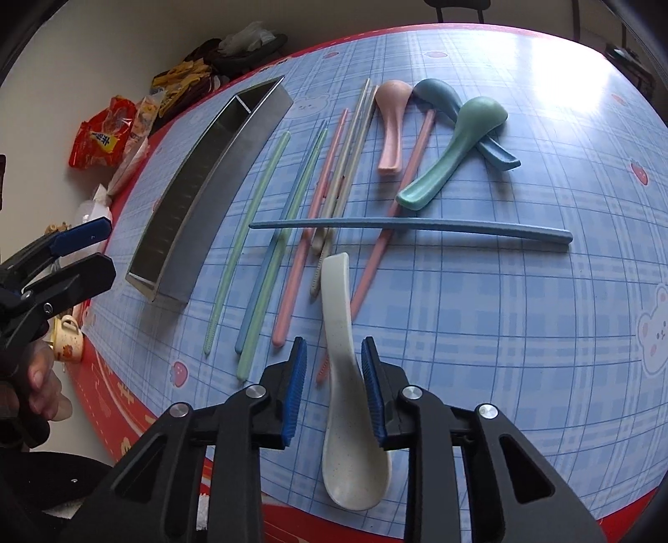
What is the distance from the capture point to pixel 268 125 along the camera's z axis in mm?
246

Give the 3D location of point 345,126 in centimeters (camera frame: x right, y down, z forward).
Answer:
(1.2, -14.2, 21.2)

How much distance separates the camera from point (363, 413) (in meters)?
0.114

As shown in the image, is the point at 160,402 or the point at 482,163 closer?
the point at 482,163

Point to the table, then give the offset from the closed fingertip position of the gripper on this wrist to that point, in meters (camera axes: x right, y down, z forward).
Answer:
[501, 334], offset (0.087, -0.007, -0.018)

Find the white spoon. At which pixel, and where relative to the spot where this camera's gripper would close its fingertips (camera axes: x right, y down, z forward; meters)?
[349, 401], offset (0.007, 0.025, -0.010)

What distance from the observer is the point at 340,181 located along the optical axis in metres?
0.183

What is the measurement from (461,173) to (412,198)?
48 mm

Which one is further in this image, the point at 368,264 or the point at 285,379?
the point at 368,264

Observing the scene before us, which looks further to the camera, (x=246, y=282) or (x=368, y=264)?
(x=246, y=282)

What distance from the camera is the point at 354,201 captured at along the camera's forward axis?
0.177 meters

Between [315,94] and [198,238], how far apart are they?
22.2cm

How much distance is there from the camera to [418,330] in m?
0.131

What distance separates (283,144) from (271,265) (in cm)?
13.6

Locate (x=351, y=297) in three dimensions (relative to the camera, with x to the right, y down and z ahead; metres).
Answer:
(0.011, 0.011, 0.153)

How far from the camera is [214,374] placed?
17.3cm

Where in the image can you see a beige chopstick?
(317, 280)

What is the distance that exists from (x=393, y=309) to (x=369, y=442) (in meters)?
0.073

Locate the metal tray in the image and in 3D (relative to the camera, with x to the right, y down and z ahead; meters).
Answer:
(217, 184), at (-0.107, -0.087, 0.211)

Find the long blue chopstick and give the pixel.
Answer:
(412,224)

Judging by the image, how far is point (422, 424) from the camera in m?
0.061

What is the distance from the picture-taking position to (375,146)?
18.8cm
